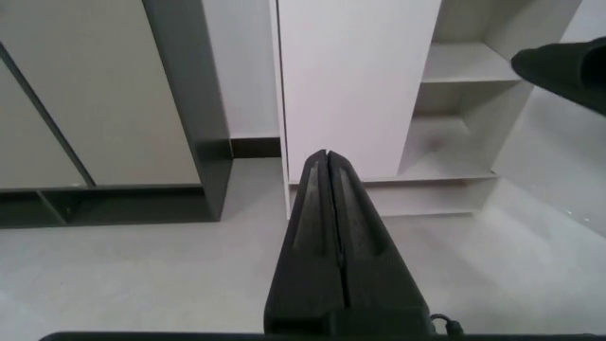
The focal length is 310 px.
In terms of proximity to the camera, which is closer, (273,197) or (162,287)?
(162,287)

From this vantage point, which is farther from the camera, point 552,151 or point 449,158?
point 449,158

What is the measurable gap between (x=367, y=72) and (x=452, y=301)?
1.540 ft

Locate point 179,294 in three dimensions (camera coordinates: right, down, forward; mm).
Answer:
(-249, 240, 624)

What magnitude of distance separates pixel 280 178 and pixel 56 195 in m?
0.523

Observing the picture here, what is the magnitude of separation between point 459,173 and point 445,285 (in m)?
0.236

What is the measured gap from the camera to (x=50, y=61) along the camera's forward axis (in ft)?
1.555

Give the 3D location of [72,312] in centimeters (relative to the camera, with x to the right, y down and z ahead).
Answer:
(-44.9, 26.6, 59.7)

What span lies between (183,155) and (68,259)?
369 millimetres

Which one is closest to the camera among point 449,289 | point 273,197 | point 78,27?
point 78,27

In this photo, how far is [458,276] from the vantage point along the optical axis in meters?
0.645

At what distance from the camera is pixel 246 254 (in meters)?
0.686

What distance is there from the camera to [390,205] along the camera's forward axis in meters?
0.750

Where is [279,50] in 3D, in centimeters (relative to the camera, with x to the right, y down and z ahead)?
(-3.5, -19.4, 47.9)

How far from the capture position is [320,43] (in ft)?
1.540

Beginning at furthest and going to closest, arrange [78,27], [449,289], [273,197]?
1. [273,197]
2. [449,289]
3. [78,27]

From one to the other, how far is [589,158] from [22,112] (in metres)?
0.965

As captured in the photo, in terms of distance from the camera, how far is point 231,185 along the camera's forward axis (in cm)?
84.3

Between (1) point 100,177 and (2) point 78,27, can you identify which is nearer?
(2) point 78,27

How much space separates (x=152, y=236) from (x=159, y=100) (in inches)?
13.76

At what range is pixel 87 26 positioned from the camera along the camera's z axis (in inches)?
17.52

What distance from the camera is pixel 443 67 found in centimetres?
59.2

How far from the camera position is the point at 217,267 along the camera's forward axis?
0.664 metres
